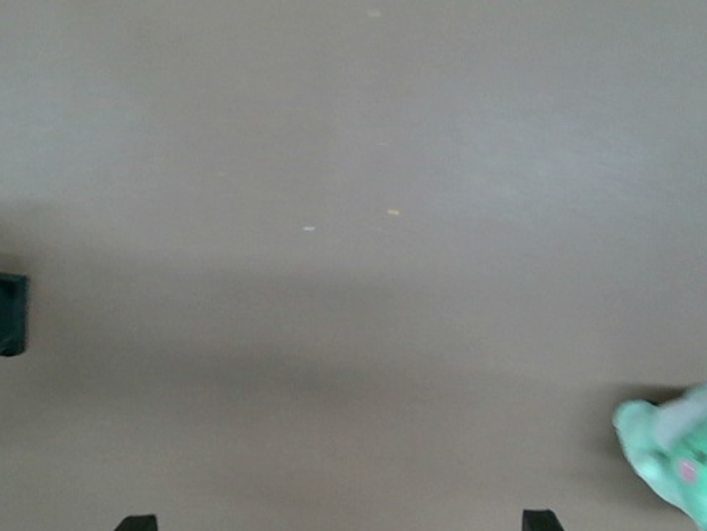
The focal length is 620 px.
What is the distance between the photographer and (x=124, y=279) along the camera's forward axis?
0.62 metres

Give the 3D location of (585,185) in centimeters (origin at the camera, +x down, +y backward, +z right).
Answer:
(-7.2, -54.9, 20.9)

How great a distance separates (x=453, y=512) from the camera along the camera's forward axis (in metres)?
0.59

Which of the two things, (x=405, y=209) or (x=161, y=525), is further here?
(x=161, y=525)

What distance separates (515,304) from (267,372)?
0.25m

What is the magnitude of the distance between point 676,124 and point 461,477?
381 millimetres

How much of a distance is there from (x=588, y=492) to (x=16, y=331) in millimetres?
592

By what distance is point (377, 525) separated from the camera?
1.994 feet

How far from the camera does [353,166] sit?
0.58 m

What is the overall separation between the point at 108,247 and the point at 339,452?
1.006ft

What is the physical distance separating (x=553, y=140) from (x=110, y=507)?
0.58 metres

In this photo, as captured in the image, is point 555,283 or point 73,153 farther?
point 73,153

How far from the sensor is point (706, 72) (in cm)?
52.5

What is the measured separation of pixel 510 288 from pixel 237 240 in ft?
0.87

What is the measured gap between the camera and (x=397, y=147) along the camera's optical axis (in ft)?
1.88

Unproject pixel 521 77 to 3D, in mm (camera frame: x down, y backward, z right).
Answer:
(-167, -549, 150)

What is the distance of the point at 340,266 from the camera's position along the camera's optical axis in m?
0.59

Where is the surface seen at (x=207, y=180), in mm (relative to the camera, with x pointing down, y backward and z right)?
(-81, -601, -139)

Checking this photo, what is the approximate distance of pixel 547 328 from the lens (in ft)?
1.85

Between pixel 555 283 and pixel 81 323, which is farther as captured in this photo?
pixel 81 323

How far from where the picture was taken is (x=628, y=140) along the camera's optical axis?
1.771 ft
